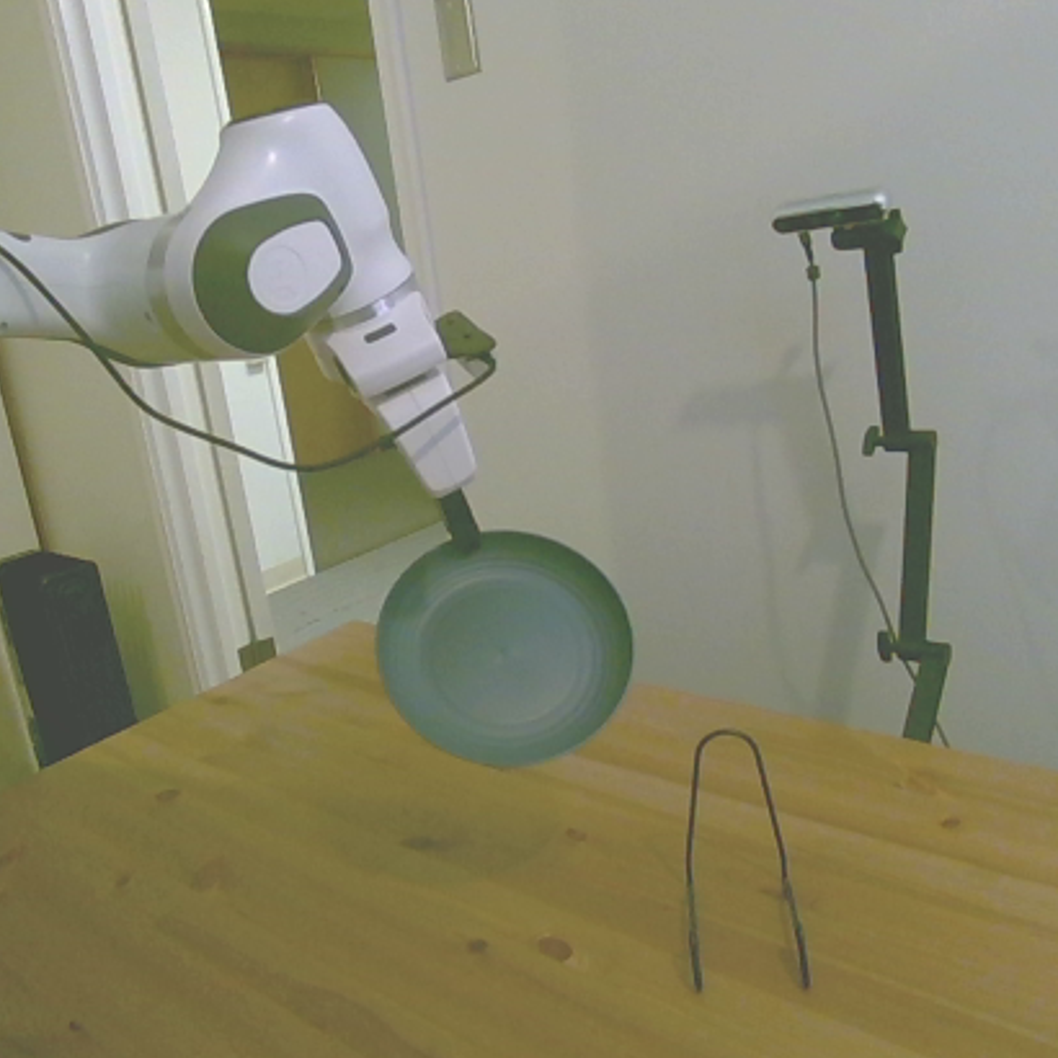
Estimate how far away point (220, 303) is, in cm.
57.5
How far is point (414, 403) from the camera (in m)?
0.650
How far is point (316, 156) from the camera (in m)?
0.621
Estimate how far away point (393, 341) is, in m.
0.654
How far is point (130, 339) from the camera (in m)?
0.644
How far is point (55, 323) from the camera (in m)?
0.620
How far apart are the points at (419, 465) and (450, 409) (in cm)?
4.3
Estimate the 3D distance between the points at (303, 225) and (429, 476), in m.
0.176
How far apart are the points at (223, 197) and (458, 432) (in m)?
0.202
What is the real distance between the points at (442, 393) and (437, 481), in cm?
5.9
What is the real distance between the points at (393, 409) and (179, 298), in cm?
14.6
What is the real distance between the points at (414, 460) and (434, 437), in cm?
2.0
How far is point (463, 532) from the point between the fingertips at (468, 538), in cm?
1.5
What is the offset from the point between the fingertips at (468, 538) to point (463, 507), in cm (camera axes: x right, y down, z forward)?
-0.3, -2.5, -2.7
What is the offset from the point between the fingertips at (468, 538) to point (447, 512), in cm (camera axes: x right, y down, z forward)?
-1.5, -2.1, -3.0
